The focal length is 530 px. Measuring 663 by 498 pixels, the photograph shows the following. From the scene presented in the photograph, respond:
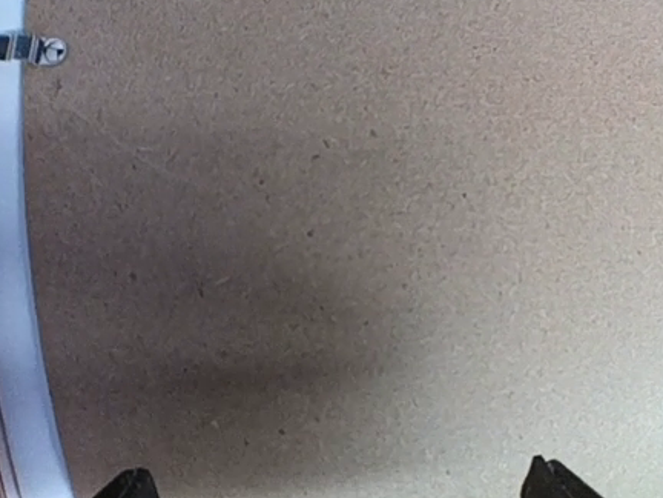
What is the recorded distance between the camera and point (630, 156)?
15.2cm

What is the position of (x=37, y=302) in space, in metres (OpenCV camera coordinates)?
(-0.077, 0.015, 0.123)

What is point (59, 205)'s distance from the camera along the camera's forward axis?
0.125m

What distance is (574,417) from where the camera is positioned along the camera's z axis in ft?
0.495

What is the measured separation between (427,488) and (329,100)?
0.114m

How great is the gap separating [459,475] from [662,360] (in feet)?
0.271

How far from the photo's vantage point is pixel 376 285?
0.463ft

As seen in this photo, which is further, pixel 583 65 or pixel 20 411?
pixel 583 65

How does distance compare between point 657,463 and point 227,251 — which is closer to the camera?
point 227,251

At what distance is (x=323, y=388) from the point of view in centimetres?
13.8

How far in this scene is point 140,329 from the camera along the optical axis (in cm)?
12.8

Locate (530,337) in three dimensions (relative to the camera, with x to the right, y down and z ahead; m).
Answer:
(0.059, 0.027, 0.149)

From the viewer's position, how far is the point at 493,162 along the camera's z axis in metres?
0.147

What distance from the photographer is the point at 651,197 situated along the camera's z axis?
153 millimetres

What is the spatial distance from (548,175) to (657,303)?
0.201 ft

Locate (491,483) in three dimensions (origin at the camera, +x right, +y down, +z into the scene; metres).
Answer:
(0.049, 0.072, 0.146)

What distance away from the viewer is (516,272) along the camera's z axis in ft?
0.485

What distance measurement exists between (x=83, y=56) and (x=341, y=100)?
0.073m

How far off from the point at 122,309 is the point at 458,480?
10.7 cm

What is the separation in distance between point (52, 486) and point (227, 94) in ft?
0.386
